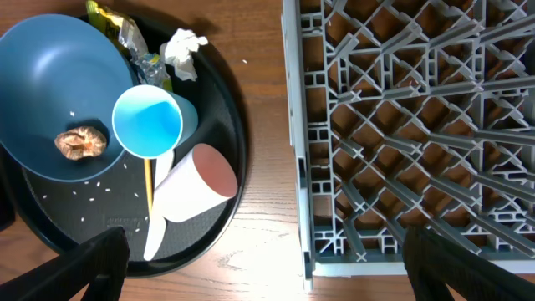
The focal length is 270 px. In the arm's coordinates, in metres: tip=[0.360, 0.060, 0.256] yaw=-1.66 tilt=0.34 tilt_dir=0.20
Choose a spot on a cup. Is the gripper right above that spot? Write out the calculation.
Cup: pixel (155, 119)
Where the gripper would land: (286, 154)
Offset right in the picture: about -0.166 m
Offset up in the picture: about 0.045 m
Picture right, in the arm's axes = (cos(yaw), sin(yaw)) = (cos(-1.66), sin(-1.66)) = (-0.089, -0.996)
Picture up, in the arm's axes = (-sin(yaw), cos(yaw)) = (0.996, -0.089)
Move = offset right * picture right + offset up * picture up = -0.166 * (-0.089, -0.996) + 0.045 * (0.996, -0.089) = (0.060, 0.161) m
Goal = tip + move = (0.360, 0.060) + (0.060, 0.161) = (0.420, 0.221) m
Length of the move = sqrt(0.060^2 + 0.161^2) = 0.172 m
Lined up (within 0.02 m)? 0.172 >= 0.02, so no
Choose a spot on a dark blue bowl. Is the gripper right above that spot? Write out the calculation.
Dark blue bowl: pixel (65, 78)
Where the gripper would land: (286, 154)
Offset right in the picture: about -0.302 m
Offset up in the picture: about 0.102 m
Picture right, in the arm's axes = (cos(yaw), sin(yaw)) = (cos(-1.66), sin(-1.66)) = (-0.089, -0.996)
Picture up, in the arm's axes = (-sin(yaw), cos(yaw)) = (0.996, -0.089)
Move = offset right * picture right + offset up * picture up = -0.302 * (-0.089, -0.996) + 0.102 * (0.996, -0.089) = (0.128, 0.292) m
Goal = tip + move = (0.360, 0.060) + (0.128, 0.292) = (0.488, 0.352) m
Length of the move = sqrt(0.128^2 + 0.292^2) = 0.319 m
Lined up (within 0.02 m)? 0.319 >= 0.02, so no
